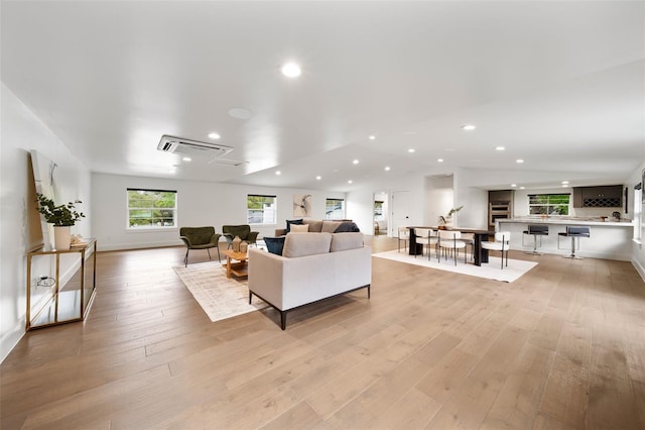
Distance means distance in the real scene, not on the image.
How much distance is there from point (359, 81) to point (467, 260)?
528 cm

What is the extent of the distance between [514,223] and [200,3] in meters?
8.86

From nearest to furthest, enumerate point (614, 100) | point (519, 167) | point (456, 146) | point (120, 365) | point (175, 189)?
point (120, 365) → point (614, 100) → point (456, 146) → point (519, 167) → point (175, 189)

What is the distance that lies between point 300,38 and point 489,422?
2462mm

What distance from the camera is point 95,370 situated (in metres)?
1.82

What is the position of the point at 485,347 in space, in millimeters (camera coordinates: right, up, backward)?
(1427, -1162, -2172)

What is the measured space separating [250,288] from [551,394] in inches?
112

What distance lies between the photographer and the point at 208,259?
18.8ft

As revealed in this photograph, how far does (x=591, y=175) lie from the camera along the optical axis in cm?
604

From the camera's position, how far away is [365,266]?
3.29 meters

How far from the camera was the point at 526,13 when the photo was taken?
1.26 metres

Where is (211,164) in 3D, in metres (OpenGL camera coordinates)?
(-2.49, 1.14, -5.54)

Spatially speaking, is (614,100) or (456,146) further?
(456,146)

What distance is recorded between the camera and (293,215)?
11258mm

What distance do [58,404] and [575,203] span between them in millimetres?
11748

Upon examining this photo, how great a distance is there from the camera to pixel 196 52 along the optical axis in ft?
5.23

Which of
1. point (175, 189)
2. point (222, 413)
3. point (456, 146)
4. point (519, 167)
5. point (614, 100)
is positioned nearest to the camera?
point (222, 413)

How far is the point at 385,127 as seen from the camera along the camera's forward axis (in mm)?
3094

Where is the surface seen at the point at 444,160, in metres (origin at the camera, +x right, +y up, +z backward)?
(3.35, 1.47, -6.77)

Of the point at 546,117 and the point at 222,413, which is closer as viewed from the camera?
the point at 222,413

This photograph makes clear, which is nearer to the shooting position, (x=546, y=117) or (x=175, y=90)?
(x=175, y=90)

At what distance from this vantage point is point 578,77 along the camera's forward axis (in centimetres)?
205

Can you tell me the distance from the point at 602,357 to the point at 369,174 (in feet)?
26.1
